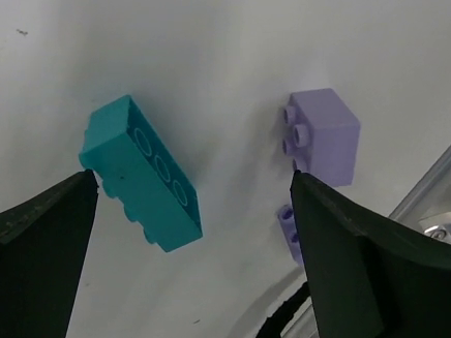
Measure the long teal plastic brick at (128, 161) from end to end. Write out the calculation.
Physical size: about 6.9 cm
Endpoints: (94, 112), (185, 244)
Size in the image = sqrt((185 - 94)^2 + (244 - 112)^2) = 160 px
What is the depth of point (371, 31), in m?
0.170
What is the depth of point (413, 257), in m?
0.068
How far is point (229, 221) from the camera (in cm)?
21.8
